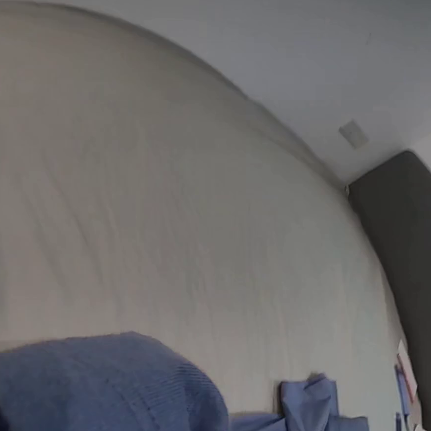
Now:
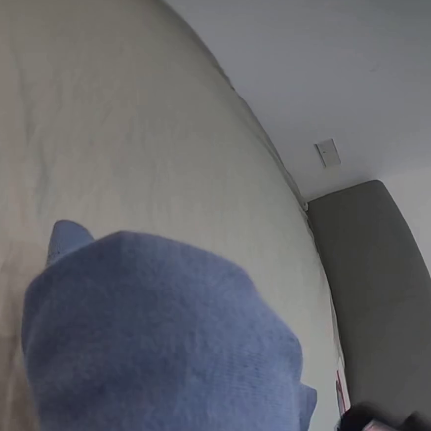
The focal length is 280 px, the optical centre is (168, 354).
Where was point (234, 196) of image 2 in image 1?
[255, 233]
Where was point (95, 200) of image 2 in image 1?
[144, 298]
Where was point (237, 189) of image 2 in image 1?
[258, 222]
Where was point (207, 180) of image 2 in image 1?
[227, 233]
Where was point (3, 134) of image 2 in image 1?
[78, 273]
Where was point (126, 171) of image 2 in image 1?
[160, 264]
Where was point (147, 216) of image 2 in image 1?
[181, 293]
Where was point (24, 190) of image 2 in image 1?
[103, 309]
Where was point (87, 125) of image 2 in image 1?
[126, 238]
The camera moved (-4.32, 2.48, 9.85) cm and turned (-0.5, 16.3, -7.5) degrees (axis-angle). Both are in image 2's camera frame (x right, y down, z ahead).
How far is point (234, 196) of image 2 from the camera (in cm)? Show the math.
In image 1: (255, 233)
Lens distortion: too large to triangulate
Depth ≈ 32.0 cm
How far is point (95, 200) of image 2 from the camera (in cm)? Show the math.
In image 1: (144, 298)
Lens distortion: too large to triangulate
Depth ≈ 13.6 cm
